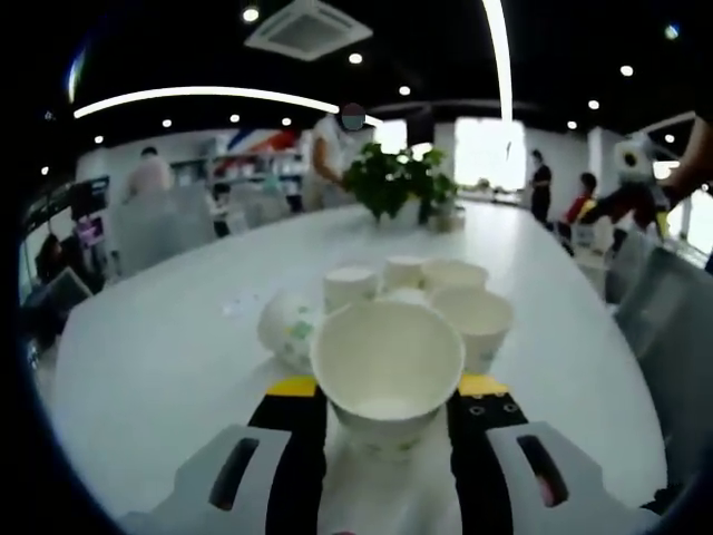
Looking at this photo, what's the depth of the spot at pixel (563, 289)?
37.3 cm
Looking at this photo, what's the depth of the held cup at (387, 373)?
12.0 cm
Looking at this photo, what's the depth of the spot at pixel (232, 313)?
32.2 cm
Looking at this photo, what's the depth of the spot at pixel (344, 448)?
14.5 cm
